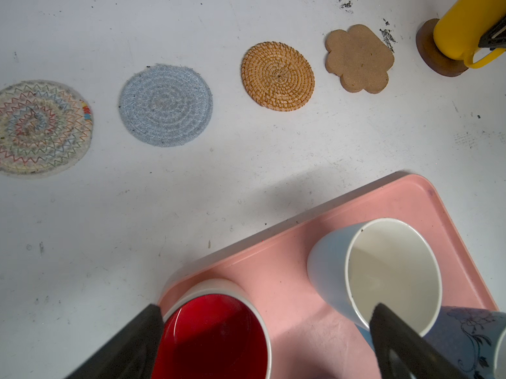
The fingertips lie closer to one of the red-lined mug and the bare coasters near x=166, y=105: the red-lined mug.
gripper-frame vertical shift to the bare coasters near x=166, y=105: 5.4 cm up.
